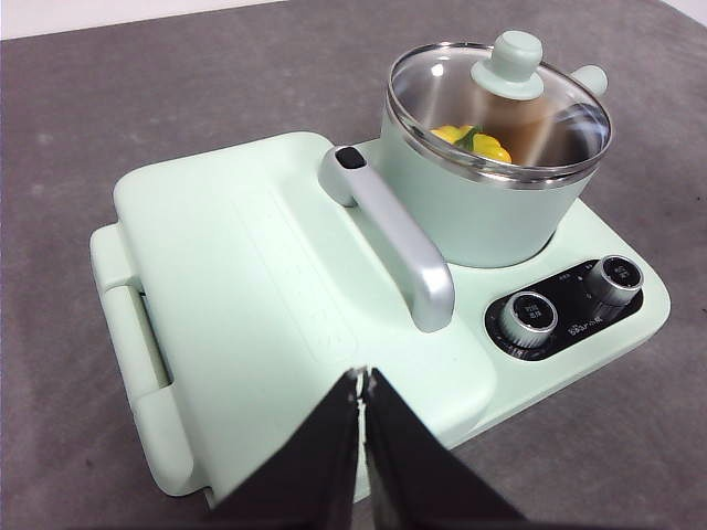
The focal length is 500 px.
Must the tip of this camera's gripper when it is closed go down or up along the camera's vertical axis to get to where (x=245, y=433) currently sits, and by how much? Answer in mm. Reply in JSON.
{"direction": "down", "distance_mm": 52}

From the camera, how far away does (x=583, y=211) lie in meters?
0.423

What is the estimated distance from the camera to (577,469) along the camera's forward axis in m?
0.344

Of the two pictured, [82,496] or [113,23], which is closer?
[82,496]

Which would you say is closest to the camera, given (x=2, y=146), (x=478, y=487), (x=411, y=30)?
(x=478, y=487)

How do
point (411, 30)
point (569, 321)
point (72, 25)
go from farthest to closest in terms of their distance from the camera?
point (411, 30)
point (72, 25)
point (569, 321)

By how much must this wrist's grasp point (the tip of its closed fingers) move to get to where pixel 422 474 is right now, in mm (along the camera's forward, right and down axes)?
(-47, 8, 2)

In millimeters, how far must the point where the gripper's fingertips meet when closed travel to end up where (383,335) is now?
162

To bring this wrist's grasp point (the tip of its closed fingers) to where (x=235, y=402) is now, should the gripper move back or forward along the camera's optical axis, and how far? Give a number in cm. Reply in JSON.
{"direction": "forward", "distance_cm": 13.2}

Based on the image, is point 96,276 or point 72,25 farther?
point 72,25

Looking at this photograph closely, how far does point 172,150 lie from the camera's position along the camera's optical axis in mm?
494

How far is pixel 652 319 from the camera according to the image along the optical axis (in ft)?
1.189

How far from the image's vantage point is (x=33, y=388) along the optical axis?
0.337 meters

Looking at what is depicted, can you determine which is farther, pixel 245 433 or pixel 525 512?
pixel 525 512

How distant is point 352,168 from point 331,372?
5.13 inches

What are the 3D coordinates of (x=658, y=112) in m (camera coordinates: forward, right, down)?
(0.639, 0.376, -0.195)

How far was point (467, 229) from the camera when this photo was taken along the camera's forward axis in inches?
13.28

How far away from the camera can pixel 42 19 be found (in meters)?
0.579

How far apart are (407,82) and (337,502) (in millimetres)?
323

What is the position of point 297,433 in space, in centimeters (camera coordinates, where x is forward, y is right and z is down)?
(9.0, -1.1, 3.0)

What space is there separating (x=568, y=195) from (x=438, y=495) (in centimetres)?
29.7

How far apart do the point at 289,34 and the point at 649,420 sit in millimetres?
585

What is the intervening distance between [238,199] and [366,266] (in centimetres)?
10.3

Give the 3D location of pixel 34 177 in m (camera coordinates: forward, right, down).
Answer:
(0.452, -0.293, -0.079)

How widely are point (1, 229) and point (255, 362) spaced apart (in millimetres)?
291

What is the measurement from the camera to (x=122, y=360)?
0.935 ft

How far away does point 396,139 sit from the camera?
13.14 inches
